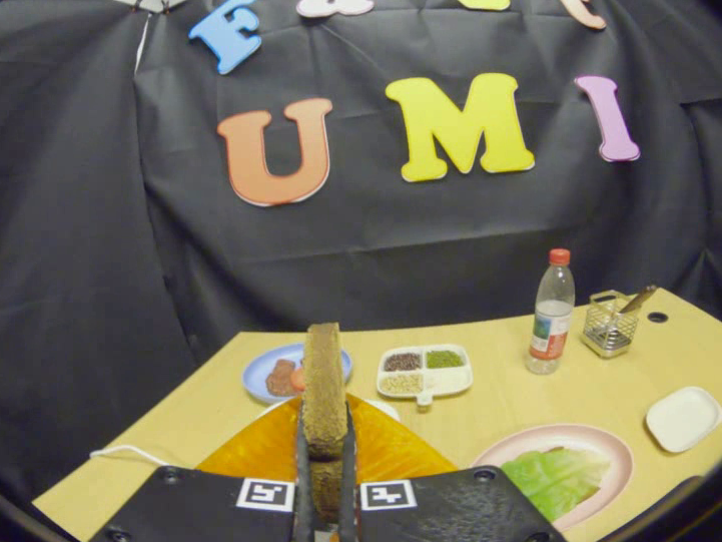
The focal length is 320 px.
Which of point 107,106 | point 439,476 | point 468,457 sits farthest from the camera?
point 107,106

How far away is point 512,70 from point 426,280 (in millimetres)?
739

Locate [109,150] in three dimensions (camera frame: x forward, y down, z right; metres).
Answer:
(0.618, -0.367, -0.684)

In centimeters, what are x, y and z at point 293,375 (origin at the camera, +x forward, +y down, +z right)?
(55.7, 22.1, -12.0)

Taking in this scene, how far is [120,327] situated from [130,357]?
0.328 feet

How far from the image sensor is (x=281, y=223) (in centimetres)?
83.6

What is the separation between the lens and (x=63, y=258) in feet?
1.693

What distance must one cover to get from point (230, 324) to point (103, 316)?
39.5cm

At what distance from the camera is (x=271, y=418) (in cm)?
11.3

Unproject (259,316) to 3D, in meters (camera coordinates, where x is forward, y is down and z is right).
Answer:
(0.912, 0.155, -0.295)

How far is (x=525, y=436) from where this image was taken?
1.010 ft

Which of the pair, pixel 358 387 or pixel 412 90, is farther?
pixel 412 90

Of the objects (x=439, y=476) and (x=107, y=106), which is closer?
(x=439, y=476)

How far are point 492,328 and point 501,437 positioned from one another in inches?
14.25

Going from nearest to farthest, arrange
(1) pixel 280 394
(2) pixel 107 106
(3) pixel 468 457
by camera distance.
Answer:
(3) pixel 468 457, (1) pixel 280 394, (2) pixel 107 106

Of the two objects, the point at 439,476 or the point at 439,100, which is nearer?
the point at 439,476

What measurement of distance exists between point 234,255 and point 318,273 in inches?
9.65

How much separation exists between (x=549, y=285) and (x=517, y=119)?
57.8cm

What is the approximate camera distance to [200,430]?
16.36 inches

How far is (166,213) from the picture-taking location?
80.4 cm

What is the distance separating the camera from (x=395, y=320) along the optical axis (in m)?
0.875

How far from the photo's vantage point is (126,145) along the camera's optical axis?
0.670m

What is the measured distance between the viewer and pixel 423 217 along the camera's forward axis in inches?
31.67
